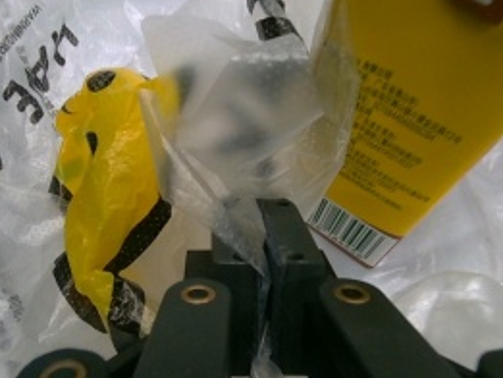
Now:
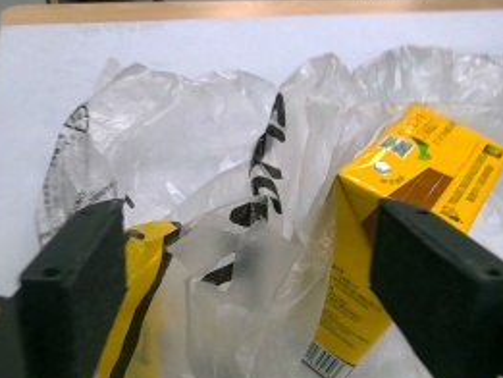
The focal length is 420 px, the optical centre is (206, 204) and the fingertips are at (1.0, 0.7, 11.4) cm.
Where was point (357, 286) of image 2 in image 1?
[416, 100]
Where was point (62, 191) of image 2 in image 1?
out of view
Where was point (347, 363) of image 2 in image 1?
[390, 235]
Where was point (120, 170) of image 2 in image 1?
out of view
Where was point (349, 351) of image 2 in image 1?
[394, 218]
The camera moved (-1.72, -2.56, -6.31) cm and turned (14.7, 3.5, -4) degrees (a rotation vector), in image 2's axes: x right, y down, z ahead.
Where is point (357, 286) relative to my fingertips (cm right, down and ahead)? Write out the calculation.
Same point in image 1: (416, 100)
Lens distortion: small
With the camera's turn undone = (416, 100) rotated by (-14.7, -3.5, 4) degrees = (383, 224)
Disparity in y = 224 - 286 = -62 px
Pixels from centre = 224 - 204 = 20 px
Depth = (focal length × move down - pixels from centre × move ahead) / disparity = (420 × (-2.56) - 20 × (-6.31)) / (-62) = (-1075.2 - (-126.2)) / (-62) = -949 / (-62) = 15.3 cm
Right of the camera = (x - centre x) × depth / focal length = (357 - 206) × 15.3 / 420 = 5.5 cm
Down from the camera = (y - centre y) × depth / focal length = (286 - 204) × 15.3 / 420 = 3.0 cm
From the fingertips = (right, down, depth) - fingertips = (5.5, 3.0, 15.3) - (1.0, 0.7, 11.4) = (4.5, 2.3, 3.9) cm
Would the fingertips close on that exact spot? no
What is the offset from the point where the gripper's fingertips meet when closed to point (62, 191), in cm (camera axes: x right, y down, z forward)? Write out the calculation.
Same point in image 1: out of view, so can't triangulate
Depth ≈ 21.6 cm
Right of the camera = (x - centre x) × depth / focal length = (62 - 206) × 21.6 / 420 = -7.4 cm
Down from the camera = (y - centre y) × depth / focal length = (191 - 204) × 21.6 / 420 = -0.7 cm
From the fingertips = (right, down, depth) - fingertips = (-7.4, -0.7, 21.6) - (1.0, 0.7, 11.4) = (-8.4, -1.4, 10.2) cm
Would the fingertips close on that exact spot? no
